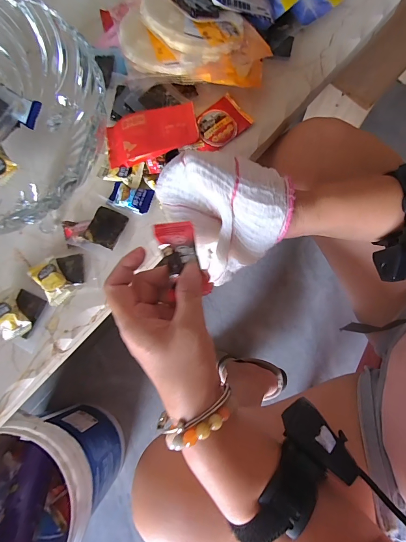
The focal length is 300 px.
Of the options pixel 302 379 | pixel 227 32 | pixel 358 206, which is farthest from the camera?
pixel 302 379

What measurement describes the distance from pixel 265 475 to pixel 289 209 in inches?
8.25

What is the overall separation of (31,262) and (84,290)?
2.60 inches

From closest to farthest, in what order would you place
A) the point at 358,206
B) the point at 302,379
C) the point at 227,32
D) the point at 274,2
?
the point at 358,206 < the point at 227,32 < the point at 274,2 < the point at 302,379

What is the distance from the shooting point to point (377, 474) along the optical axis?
0.953 feet

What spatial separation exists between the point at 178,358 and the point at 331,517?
17.5 centimetres

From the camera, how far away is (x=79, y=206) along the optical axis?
14.21 inches

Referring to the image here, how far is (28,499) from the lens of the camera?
55.8 centimetres

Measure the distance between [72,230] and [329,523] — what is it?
35.3 centimetres

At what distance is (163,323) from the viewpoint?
236 mm

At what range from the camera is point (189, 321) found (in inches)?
8.85

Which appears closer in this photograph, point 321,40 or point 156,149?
point 156,149

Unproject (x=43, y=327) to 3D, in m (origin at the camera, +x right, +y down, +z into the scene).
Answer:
(-0.163, 0.059, 0.338)

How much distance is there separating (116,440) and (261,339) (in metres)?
0.402

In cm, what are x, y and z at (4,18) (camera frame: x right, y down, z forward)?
(-18.8, -24.3, 31.6)

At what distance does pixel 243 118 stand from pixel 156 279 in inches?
8.96

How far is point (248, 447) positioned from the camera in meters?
0.239

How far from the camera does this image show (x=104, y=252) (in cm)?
33.9

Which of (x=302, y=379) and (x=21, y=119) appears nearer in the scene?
(x=21, y=119)

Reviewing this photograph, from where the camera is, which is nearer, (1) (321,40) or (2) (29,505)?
(1) (321,40)

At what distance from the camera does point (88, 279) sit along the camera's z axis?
1.131 ft

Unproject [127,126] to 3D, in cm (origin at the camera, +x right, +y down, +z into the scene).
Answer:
(-7.9, -15.7, 34.1)

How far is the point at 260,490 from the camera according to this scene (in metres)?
0.221
